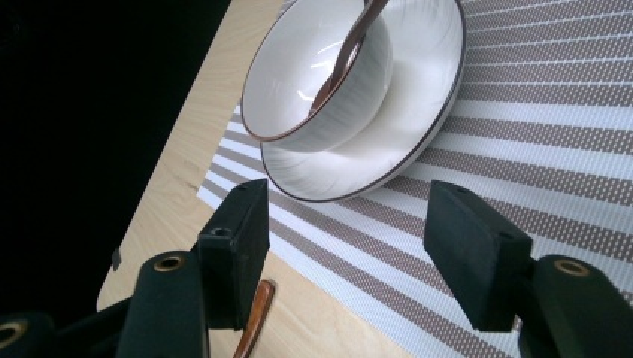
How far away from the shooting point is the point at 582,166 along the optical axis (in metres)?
0.151

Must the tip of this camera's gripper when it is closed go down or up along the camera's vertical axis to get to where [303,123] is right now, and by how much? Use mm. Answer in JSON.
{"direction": "up", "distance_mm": 38}

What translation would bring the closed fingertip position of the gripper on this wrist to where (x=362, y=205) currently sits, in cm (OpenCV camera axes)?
(2.4, 1.2, 11.9)

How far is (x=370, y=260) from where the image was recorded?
21.2 centimetres

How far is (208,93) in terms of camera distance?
0.504 meters

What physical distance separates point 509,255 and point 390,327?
13.9 centimetres

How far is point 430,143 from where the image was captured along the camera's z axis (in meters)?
0.210

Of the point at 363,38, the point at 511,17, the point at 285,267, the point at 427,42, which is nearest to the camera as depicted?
the point at 363,38

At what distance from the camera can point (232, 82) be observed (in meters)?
0.455

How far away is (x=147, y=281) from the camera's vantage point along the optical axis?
62 mm

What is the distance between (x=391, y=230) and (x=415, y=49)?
0.131 meters

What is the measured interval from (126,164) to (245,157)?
2.208 feet

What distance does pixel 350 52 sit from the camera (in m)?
0.178

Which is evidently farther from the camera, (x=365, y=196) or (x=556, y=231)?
(x=365, y=196)

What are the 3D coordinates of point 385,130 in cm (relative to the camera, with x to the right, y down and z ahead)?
(4.9, -3.4, 22.8)

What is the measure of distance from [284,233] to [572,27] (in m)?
0.234

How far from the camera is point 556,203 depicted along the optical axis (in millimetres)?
153

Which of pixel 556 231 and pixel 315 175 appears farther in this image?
pixel 315 175

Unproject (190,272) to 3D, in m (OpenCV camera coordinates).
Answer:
(-0.025, 0.019, 0.065)

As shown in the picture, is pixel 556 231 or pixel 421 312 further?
pixel 421 312

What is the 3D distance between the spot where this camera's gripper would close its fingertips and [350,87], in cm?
8.6

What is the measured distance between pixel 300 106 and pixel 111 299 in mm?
467

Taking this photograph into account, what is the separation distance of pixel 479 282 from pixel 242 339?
237 millimetres

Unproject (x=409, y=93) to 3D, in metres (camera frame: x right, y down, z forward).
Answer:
(0.065, -0.059, 0.225)

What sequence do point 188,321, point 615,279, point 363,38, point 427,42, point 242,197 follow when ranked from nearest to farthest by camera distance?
1. point 188,321
2. point 242,197
3. point 615,279
4. point 363,38
5. point 427,42

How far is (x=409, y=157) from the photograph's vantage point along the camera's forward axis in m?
0.181

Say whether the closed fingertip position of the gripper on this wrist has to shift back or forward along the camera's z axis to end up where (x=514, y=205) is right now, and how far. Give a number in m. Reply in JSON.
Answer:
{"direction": "forward", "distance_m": 0.053}
